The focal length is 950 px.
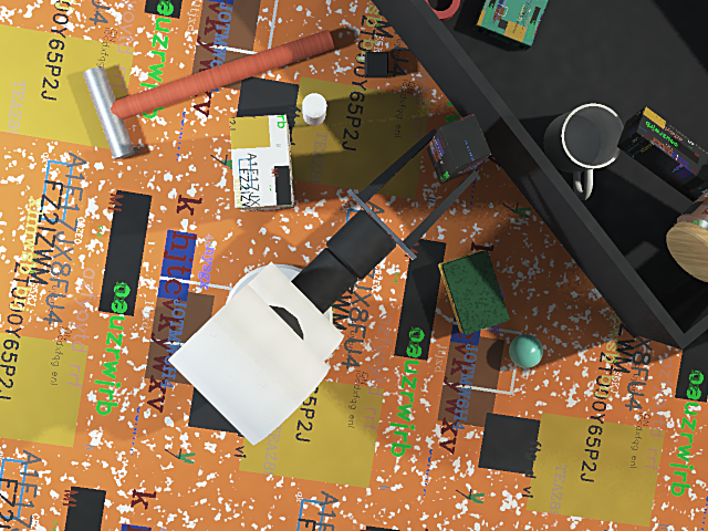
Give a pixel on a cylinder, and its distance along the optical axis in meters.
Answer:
[314,108], 1.116 meters

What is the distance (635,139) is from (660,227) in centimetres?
17.9

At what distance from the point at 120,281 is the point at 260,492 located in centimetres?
32.0

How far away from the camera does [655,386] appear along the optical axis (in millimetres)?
1232

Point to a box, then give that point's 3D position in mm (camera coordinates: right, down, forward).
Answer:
(261,163), at (-100, -111, 1033)

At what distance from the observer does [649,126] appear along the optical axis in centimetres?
109.1

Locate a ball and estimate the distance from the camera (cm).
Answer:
[526,351], 118.0 cm

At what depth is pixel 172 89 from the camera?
3.825 ft

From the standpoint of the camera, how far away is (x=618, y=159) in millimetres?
1217

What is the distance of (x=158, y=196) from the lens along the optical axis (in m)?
1.195

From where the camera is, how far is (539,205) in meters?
1.176

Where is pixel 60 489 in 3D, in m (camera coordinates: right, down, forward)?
(-0.366, 0.280, 1.202)

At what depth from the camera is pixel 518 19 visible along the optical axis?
3.859ft

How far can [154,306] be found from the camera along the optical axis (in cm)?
119.9

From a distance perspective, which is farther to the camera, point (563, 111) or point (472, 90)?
point (563, 111)

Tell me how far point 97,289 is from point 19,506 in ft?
0.942

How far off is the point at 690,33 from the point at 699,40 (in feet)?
0.048

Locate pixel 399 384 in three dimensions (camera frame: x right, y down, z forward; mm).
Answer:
(59, 152, 1217)
